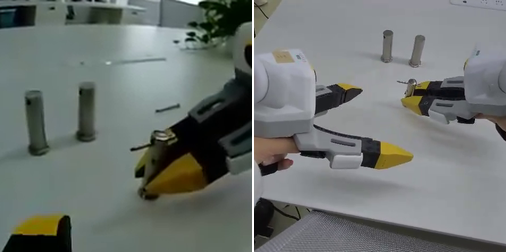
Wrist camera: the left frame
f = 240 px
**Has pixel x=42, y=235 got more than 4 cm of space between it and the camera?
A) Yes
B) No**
A) Yes

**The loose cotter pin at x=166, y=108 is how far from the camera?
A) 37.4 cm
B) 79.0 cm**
A) 37.4 cm

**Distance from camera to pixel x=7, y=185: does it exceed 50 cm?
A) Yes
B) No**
B) No

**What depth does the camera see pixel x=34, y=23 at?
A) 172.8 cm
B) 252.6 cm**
B) 252.6 cm

